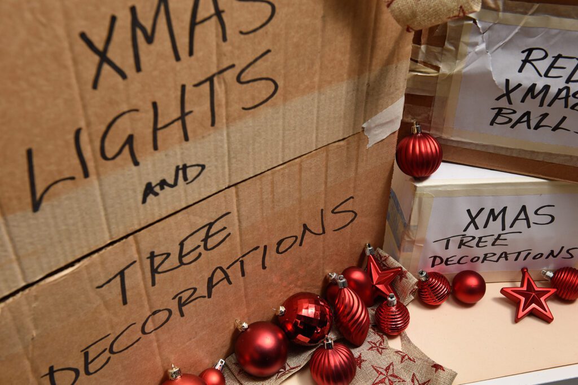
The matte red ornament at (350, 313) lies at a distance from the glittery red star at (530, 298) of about two hundred thirty-two millimetres.
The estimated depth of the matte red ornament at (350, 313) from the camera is nine hundred five millimetres.
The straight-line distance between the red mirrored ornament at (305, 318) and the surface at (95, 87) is three hundred sixty-eight millimetres.
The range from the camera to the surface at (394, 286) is nine hundred eighty-nine millimetres.
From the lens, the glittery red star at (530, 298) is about nine hundred seventy-one millimetres away.
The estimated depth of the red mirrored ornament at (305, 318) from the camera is eight hundred ninety-two millimetres.
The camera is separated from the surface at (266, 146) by seven hundred ninety-eight millimetres.
